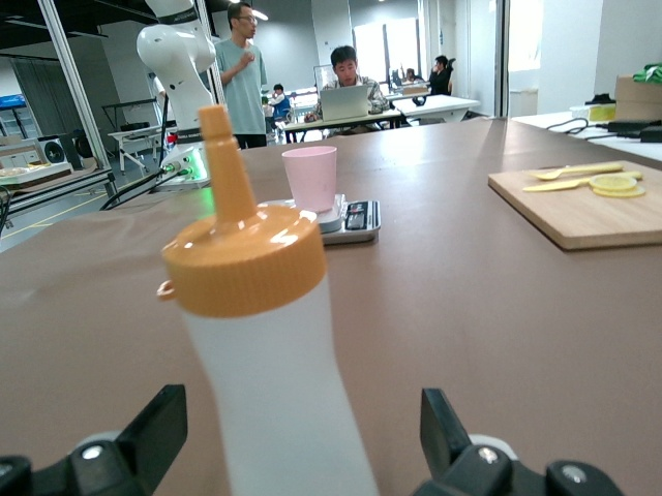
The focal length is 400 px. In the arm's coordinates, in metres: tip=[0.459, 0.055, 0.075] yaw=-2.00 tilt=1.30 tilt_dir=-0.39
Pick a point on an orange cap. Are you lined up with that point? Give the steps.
Orange cap: at (244, 260)
Spot straight below the gripper: (307, 395)
Error right in the image ≈ -0.003 m
Error up in the image ≈ -0.027 m, after correcting for the viewing angle (in raw pixels, the point is above the landing spot)
Image right, in the arm's axes = (cos(yaw), sin(yaw)) = (cos(-2.00), sin(-2.00)) = (-0.416, -0.909)
Image up, in the arm's axes = (-sin(yaw), cos(yaw)) = (0.909, -0.416)
Move = error right × image right + error up × image up = -0.003 × (-0.416, -0.909) + (-0.027) × (0.909, -0.416) = (-0.023, 0.014) m
Target = tip + move = (0.459, 0.055) + (-0.023, 0.014) = (0.436, 0.069) m
Length of the move = √((-0.023)² + 0.014²) = 0.027 m
Lined up (within 0.02 m)? 0.027 ≥ 0.02, so no
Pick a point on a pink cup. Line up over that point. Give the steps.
Pink cup: at (308, 165)
Spot straight below the gripper: (307, 395)
Error right in the image ≈ -0.015 m
Error up in the image ≈ 0.407 m
Image right, in the arm's axes = (cos(yaw), sin(yaw)) = (cos(-2.00), sin(-2.00)) = (-0.416, -0.909)
Image up, in the arm's axes = (-sin(yaw), cos(yaw)) = (0.909, -0.416)
Move = error right × image right + error up × image up = -0.015 × (-0.416, -0.909) + 0.407 × (0.909, -0.416) = (0.376, -0.156) m
Target = tip + move = (0.459, 0.055) + (0.376, -0.156) = (0.835, -0.101) m
Length of the move = √(0.376² + (-0.156)²) = 0.407 m
Lined up already (within 0.02 m)? 0.407 ≥ 0.02, so no
